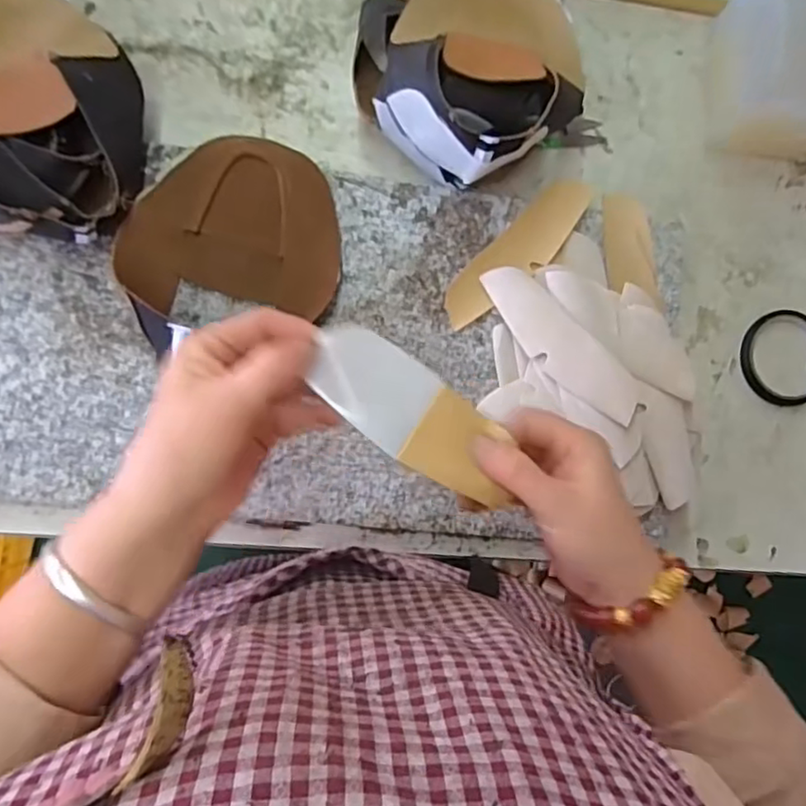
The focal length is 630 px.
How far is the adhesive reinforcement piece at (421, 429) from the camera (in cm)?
33.0
